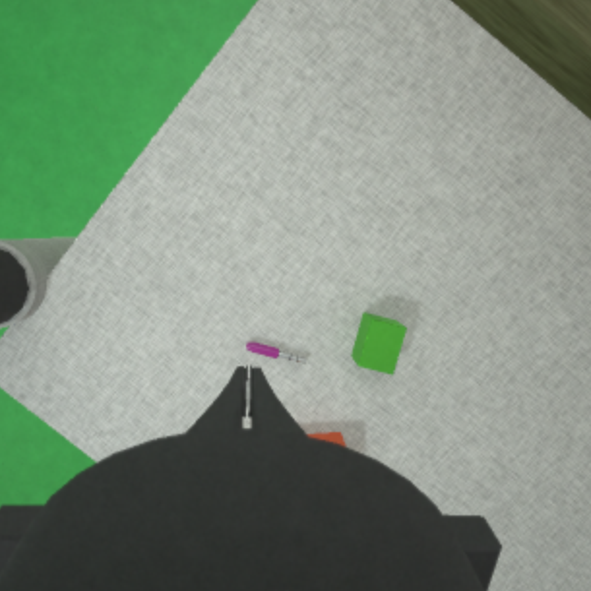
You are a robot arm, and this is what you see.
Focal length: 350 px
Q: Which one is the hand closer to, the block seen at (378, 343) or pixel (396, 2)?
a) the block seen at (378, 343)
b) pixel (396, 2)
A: a) the block seen at (378, 343)
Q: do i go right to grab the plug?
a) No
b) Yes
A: b) Yes
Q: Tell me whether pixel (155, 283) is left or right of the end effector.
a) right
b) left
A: b) left
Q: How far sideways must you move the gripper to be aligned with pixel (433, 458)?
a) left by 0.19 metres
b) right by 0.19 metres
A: b) right by 0.19 metres
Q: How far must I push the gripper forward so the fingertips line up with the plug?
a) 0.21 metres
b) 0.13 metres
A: a) 0.21 metres
